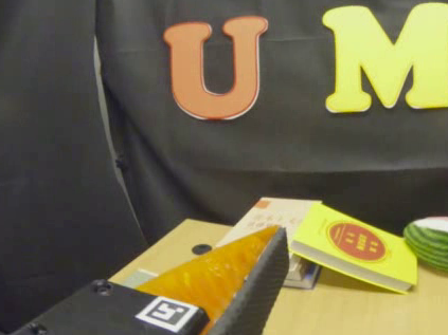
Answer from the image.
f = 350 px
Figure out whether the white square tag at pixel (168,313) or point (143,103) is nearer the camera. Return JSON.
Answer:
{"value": "white square tag at pixel (168,313)"}
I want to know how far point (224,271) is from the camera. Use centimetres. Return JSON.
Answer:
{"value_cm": 12.9}
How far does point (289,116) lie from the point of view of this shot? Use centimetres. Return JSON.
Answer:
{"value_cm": 91.3}
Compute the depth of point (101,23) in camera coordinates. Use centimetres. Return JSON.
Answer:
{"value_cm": 111.6}
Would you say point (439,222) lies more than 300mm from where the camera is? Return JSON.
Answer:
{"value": true}
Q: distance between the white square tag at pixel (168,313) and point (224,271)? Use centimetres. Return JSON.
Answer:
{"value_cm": 4.1}
